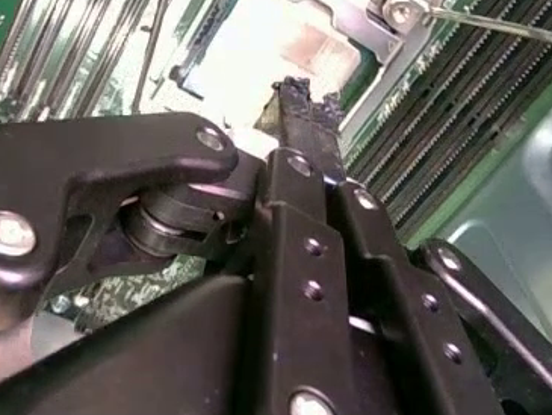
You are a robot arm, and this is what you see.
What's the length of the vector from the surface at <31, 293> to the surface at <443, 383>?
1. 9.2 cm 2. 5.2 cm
2
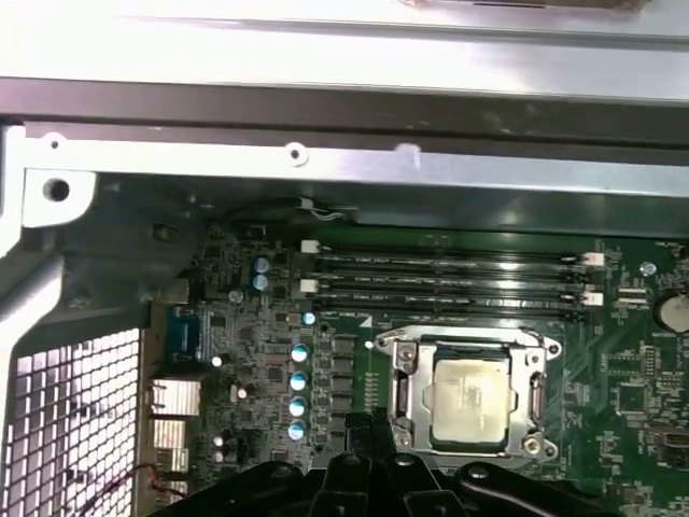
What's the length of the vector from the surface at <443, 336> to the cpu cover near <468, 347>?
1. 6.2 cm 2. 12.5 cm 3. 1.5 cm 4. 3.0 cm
3
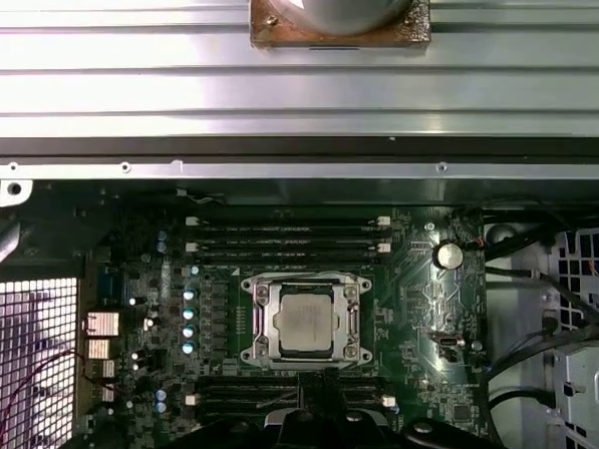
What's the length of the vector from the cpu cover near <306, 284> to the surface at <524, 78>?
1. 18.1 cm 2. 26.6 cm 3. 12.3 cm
2
